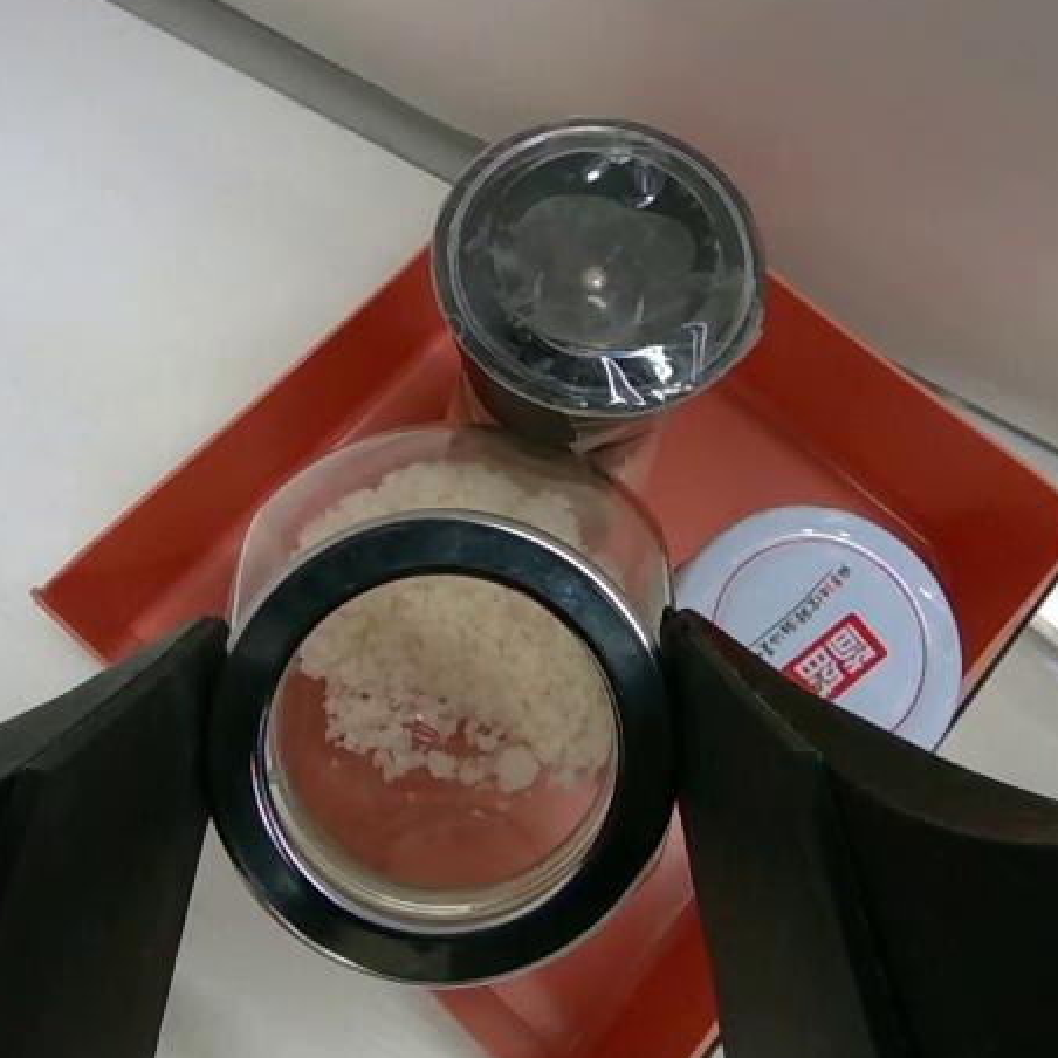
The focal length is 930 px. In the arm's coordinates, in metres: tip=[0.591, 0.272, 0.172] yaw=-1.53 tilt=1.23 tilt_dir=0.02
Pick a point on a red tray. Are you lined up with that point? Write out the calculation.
Red tray: pixel (815, 420)
Where the gripper would land if lowered straight down: (447, 634)
Offset right in the picture ≈ 0.116 m
Offset up in the picture ≈ 0.092 m
Picture right, in the arm's axes = (cos(yaw), sin(yaw)) = (cos(-1.53), sin(-1.53)) = (0.041, -0.999)
Picture up, in the arm's axes = (-sin(yaw), cos(yaw)) = (0.999, 0.041)
Move = offset right * picture right + offset up * picture up = 0.116 * (0.041, -0.999) + 0.092 * (0.999, 0.041) = (0.097, -0.112) m
New position = tip + move = (0.591, 0.272) + (0.097, -0.112) = (0.688, 0.160) m
Length of the move = sqrt(0.097^2 + (-0.112)^2) = 0.148 m
Lined up (within 0.02 m)? 0.148 >= 0.02, so no
